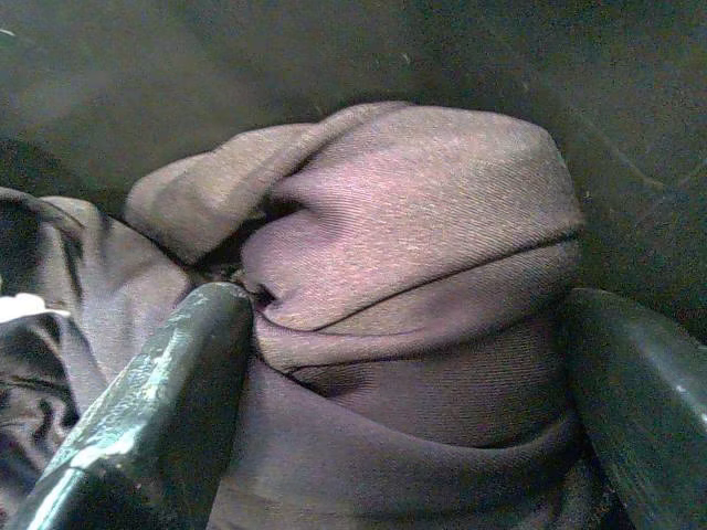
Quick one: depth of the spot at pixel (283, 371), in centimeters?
9 cm

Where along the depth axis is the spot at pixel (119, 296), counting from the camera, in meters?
0.11 m

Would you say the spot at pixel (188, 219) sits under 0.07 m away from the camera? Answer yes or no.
No

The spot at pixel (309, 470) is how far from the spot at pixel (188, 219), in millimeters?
75 mm

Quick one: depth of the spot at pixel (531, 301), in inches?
3 in

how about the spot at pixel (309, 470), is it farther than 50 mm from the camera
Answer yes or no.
Yes

